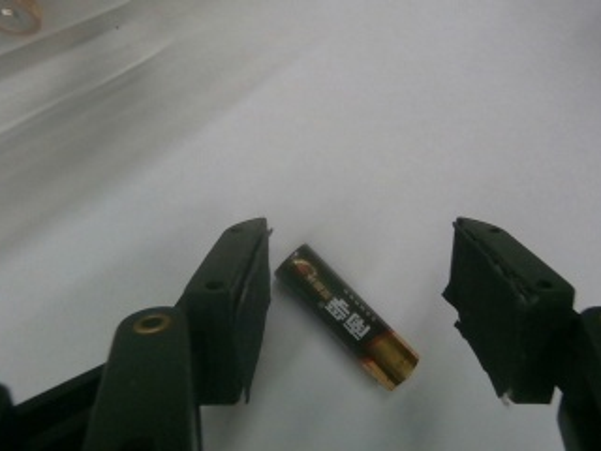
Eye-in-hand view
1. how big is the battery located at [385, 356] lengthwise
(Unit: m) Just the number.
0.050
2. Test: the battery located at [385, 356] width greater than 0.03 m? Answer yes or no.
no
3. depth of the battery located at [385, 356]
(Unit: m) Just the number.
0.121
